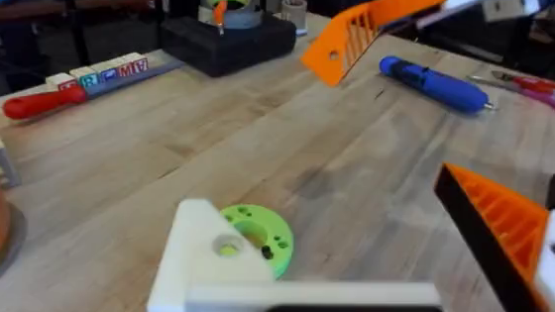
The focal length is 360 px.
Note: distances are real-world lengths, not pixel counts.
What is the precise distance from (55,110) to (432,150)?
1.802 ft

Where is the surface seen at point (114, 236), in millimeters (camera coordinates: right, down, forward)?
(-158, 78, 348)

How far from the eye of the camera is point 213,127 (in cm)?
52.0

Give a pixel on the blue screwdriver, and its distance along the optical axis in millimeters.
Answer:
[434,82], 639 millimeters

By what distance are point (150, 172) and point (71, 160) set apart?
97 mm

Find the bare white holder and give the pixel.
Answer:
[206,260]

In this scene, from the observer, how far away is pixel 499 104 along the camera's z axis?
0.667m

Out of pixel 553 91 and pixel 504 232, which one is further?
pixel 553 91

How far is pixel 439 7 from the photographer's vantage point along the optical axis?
0.845ft

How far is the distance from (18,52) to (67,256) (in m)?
1.306

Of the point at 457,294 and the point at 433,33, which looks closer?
the point at 457,294

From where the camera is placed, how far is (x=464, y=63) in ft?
2.697

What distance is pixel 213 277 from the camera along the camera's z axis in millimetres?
99

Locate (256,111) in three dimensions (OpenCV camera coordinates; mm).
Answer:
(-34, -70, 568)

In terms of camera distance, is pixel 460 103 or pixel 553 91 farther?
pixel 553 91

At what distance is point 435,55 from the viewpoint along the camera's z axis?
842 mm

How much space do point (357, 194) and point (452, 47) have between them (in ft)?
4.866

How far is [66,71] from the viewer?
2.260 meters

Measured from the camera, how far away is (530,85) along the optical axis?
28.34 inches
